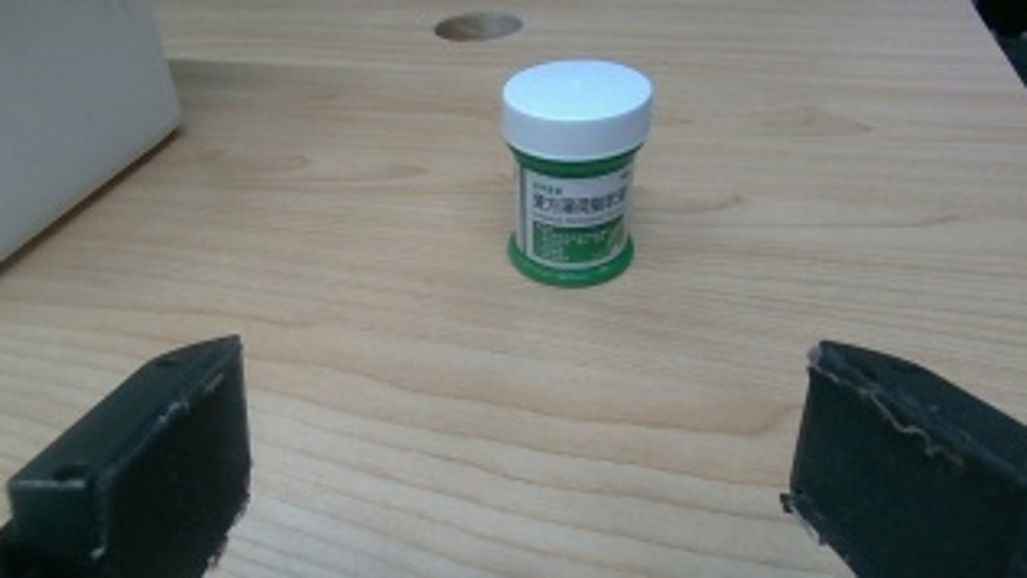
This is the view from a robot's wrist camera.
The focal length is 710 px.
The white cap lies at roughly 18.6 cm from the camera.
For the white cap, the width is 3.7 cm.
